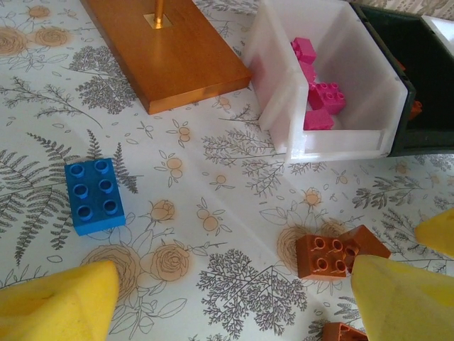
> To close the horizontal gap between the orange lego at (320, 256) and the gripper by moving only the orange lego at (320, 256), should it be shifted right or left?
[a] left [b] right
a
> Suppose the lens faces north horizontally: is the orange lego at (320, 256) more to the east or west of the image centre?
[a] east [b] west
a
